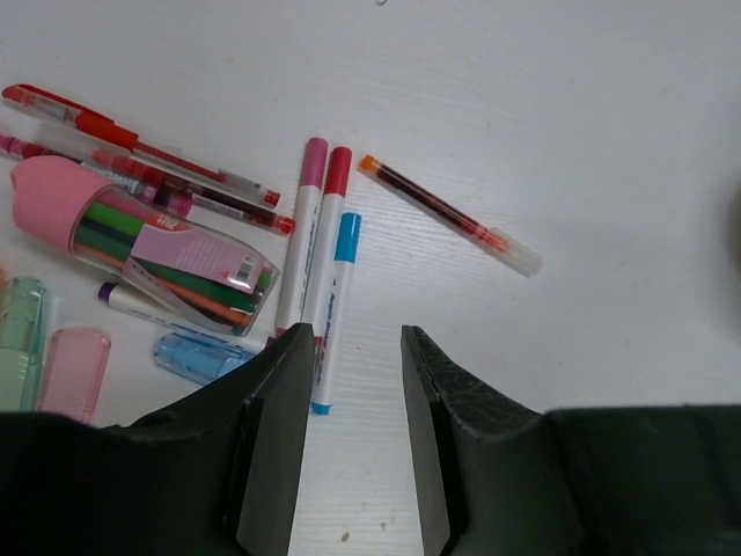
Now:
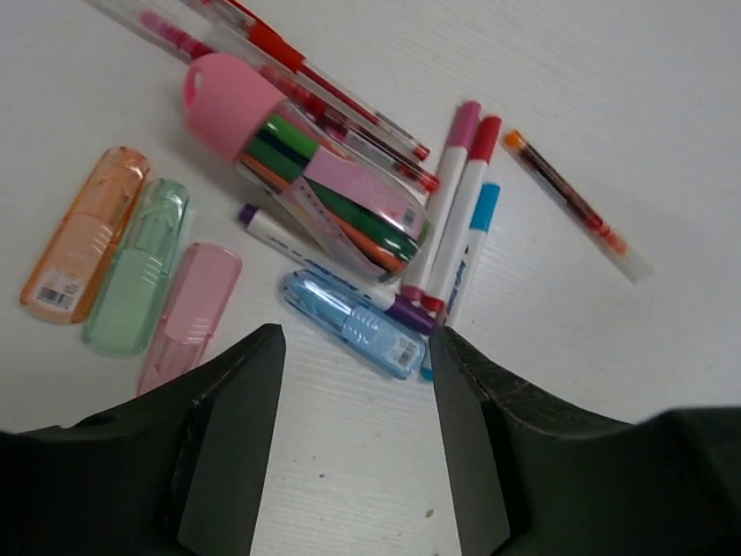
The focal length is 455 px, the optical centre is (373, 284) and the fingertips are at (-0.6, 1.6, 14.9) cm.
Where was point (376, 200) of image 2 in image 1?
[206, 264]
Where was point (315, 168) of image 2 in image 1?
[141, 246]
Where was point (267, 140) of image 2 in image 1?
[94, 228]
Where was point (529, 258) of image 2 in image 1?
[407, 275]
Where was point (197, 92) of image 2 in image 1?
[17, 197]
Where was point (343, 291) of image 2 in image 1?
[213, 346]
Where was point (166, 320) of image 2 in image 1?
[41, 406]
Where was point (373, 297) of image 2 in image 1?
[244, 346]
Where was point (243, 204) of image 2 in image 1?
[102, 283]
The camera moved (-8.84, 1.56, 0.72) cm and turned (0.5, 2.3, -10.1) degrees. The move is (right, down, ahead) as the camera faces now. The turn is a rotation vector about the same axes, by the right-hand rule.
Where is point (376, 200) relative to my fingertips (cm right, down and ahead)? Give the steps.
Same point in image 1: (206, 264)
Lens distortion: small
Without the rotation = (206, 264) rotated by (-0.5, -2.3, 10.1) degrees = (191, 237)
Disparity in x = 191 − 376 = -185 px
Pixels from centre = 191 − 373 = -182 px
Depth = (focal length × move right − pixels from centre × move ahead) / disparity = (455 × (-8.84) − (-182) × 0.72) / (-185) = (-4022.2 − (-131.04)) / (-185) = -3891.16 / (-185) = 21.0 cm
Right of the camera = (x − centre x) × depth / focal length = (376 − 373) × 21.0 / 455 = 0.1 cm
Down from the camera = (y − centre y) × depth / focal length = (200 − 284) × 21.0 / 455 = -3.9 cm
Offset = (right, down, depth) − fingertips = (0.1, -3.9, 21.0) − (-0.6, 1.6, 14.9) = (0.7, -5.5, 6.1) cm
Would closing now pinch that exact spot? no
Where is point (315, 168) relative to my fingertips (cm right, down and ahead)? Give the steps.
Same point in image 1: (141, 246)
Lens distortion: small
Without the rotation = (141, 246) rotated by (-0.5, -2.3, 10.1) degrees = (128, 207)
Disparity in x = 128 − 315 = -187 px
Pixels from centre = 128 − 373 = -245 px
Depth = (focal length × move right − pixels from centre × move ahead) / disparity = (455 × (-8.84) − (-245) × 0.72) / (-187) = (-4022.2 − (-176.4)) / (-187) = -3845.8 / (-187) = 20.6 cm
Right of the camera = (x − centre x) × depth / focal length = (315 − 373) × 20.6 / 455 = -2.6 cm
Down from the camera = (y − centre y) × depth / focal length = (168 − 284) × 20.6 / 455 = -5.3 cm
Offset = (right, down, depth) − fingertips = (-2.6, -5.3, 20.6) − (-0.6, 1.6, 14.9) = (-2.0, -6.9, 5.7) cm
Would closing now pinch that exact spot? no
